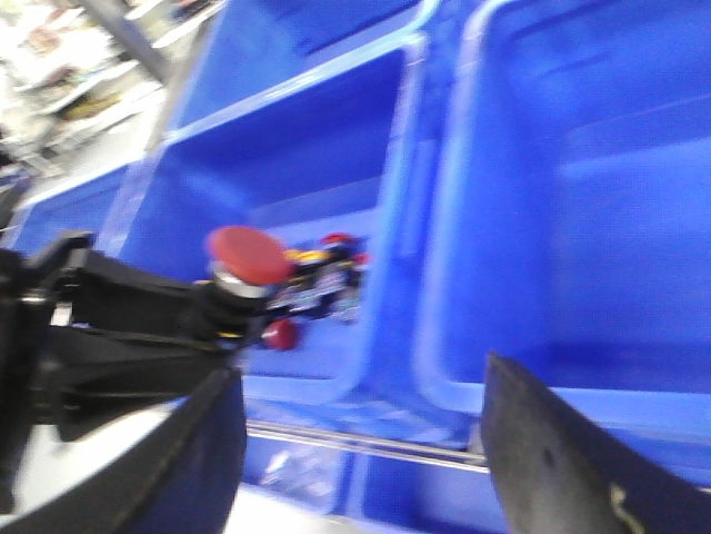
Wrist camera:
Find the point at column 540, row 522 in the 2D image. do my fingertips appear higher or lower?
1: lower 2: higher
2
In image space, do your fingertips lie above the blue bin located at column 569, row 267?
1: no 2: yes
1
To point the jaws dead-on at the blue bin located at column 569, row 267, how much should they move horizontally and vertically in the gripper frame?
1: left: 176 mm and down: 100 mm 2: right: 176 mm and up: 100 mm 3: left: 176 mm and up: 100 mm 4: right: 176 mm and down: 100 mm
4
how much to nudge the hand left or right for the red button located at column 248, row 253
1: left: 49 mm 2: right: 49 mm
1
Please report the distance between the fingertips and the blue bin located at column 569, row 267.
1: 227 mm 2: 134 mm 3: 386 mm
3
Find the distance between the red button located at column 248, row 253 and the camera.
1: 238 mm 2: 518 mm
1
